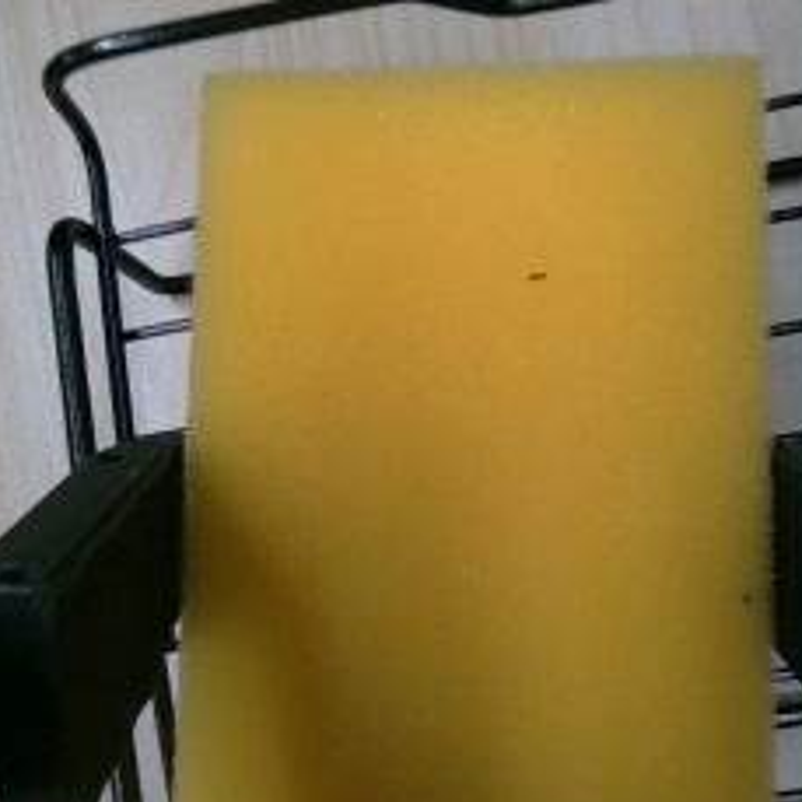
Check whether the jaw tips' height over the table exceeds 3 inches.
No.
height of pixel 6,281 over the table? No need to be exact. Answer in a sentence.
It's 0 inches up.
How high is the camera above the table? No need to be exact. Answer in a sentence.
The camera is at 6 inches.
